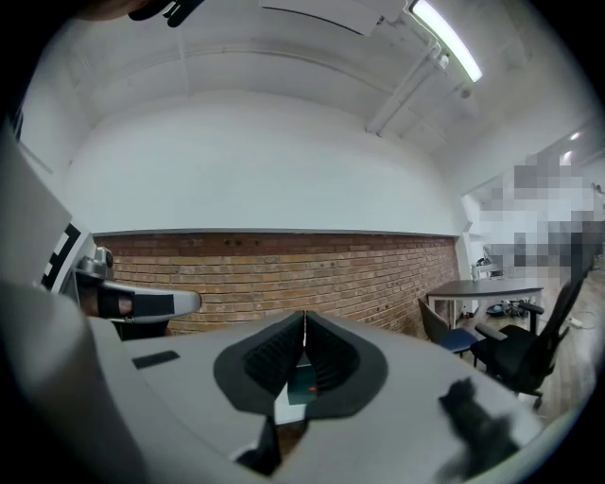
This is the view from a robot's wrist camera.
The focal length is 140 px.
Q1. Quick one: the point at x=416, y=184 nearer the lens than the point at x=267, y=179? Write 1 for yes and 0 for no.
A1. 0

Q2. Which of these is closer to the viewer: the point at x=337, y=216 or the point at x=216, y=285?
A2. point at x=216, y=285

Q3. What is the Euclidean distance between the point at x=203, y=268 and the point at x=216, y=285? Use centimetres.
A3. 13.8

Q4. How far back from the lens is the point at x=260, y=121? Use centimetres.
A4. 102.8

